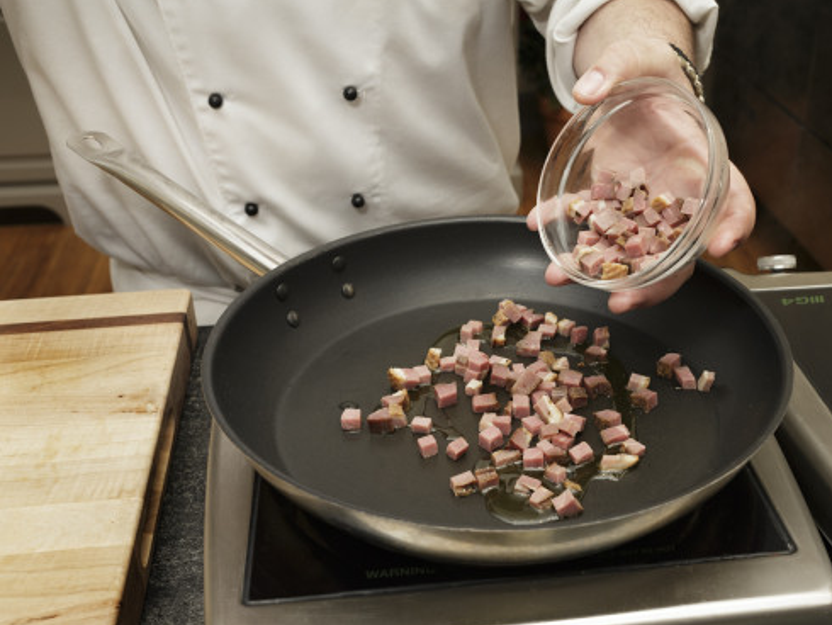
farther from camera (the surface at <391, 104> vs the surface at <238, 372>):
The surface at <391, 104>.
distance from camera to the clear glass bowl seen at <630, 184>:
29.4 in.
range the pot handle seen at <177, 201> to the clear glass bowl seen at <630, 184>:
9.4 in.
the pot handle seen at <177, 201> depth from viewpoint:
29.5 in.
camera range to the surface at <494, 428>:
26.5 in.
the surface at <296, 416> camera range:
27.4 in.
the surface at <238, 372> / the surface at <391, 104> distance:
9.4 in.
